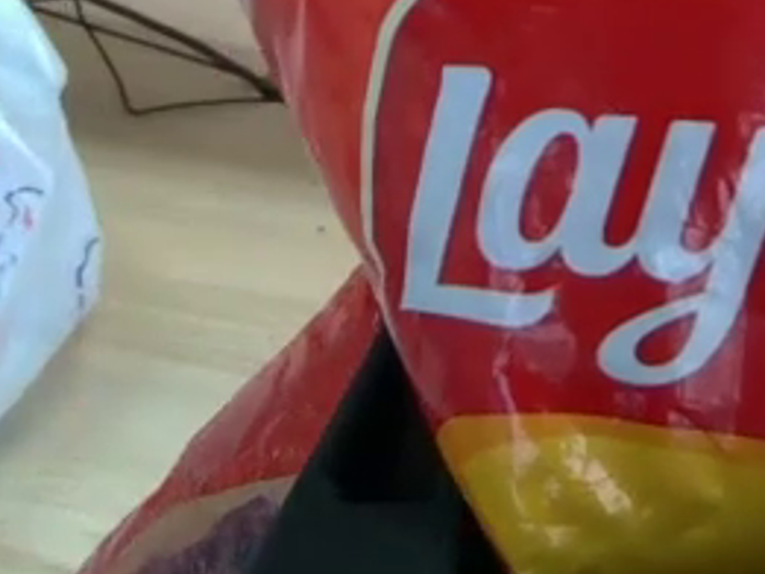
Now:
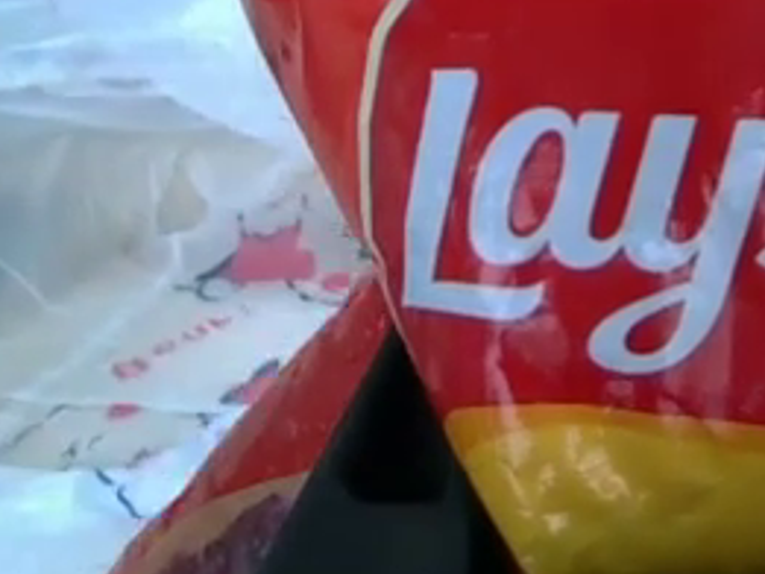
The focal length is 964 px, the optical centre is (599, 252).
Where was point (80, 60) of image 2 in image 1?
out of view
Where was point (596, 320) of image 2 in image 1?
moved
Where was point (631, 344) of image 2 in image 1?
moved
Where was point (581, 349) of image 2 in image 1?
moved
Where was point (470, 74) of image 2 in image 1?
moved
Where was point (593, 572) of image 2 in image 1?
moved
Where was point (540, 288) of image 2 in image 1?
moved
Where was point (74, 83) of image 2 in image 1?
out of view
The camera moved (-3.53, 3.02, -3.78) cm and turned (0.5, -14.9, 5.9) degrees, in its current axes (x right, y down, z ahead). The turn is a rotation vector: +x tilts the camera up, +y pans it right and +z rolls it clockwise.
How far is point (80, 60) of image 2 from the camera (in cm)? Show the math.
Match in image 1: out of view, so can't triangulate
Estimated depth: about 41.4 cm
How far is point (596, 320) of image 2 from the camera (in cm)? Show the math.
Match in image 1: it moved, so can't triangulate
Estimated depth: about 7.0 cm
